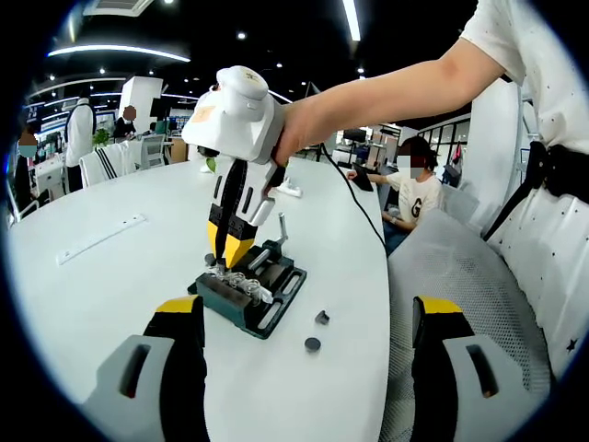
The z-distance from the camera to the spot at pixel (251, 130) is 14.3 centimetres.
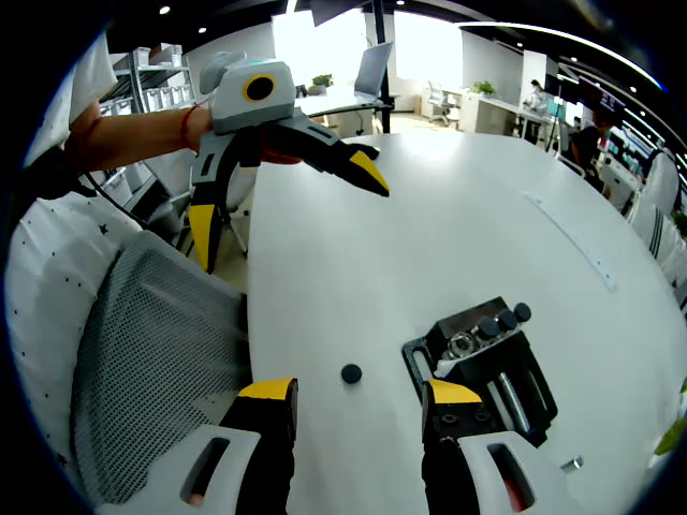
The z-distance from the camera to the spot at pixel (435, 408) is 7.6 centimetres.
